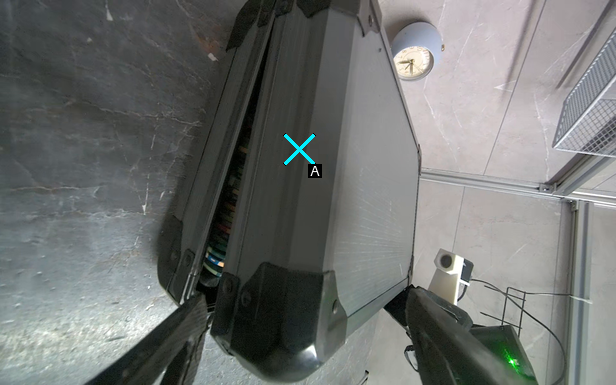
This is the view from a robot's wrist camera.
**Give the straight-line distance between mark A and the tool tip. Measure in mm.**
67 mm

